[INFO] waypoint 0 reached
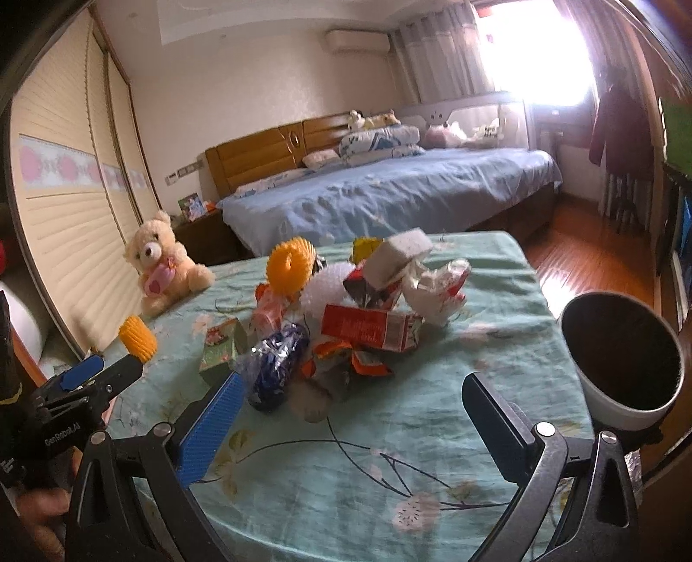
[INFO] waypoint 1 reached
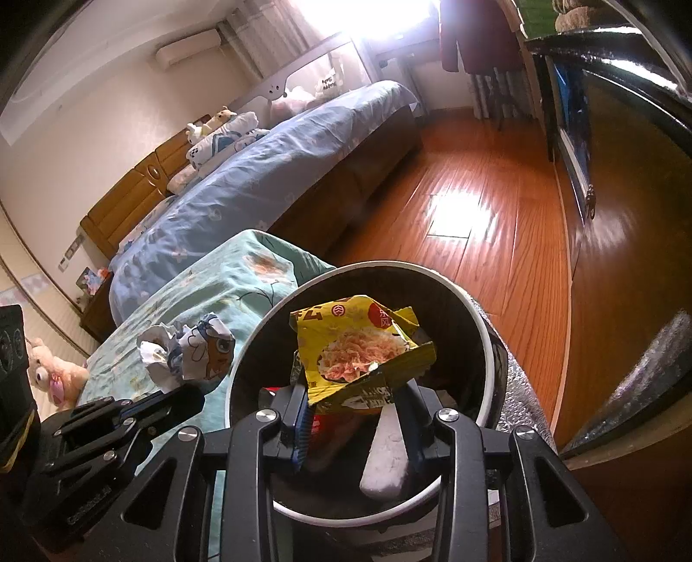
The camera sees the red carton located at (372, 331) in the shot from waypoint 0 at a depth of 0.216 meters.
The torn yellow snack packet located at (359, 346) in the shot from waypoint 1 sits 0.097 meters from the camera.
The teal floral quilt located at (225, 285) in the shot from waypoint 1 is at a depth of 0.266 meters.
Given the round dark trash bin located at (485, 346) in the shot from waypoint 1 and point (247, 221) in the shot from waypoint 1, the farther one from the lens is point (247, 221) in the shot from waypoint 1.
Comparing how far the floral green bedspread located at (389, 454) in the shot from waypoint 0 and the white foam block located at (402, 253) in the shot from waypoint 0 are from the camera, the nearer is the floral green bedspread.
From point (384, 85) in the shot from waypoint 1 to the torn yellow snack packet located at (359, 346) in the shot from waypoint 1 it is 1.542 meters.
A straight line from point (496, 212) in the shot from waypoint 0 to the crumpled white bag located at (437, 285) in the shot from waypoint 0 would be 0.891 meters long.
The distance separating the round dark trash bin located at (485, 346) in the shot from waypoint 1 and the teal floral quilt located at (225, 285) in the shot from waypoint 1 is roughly 0.252 meters.
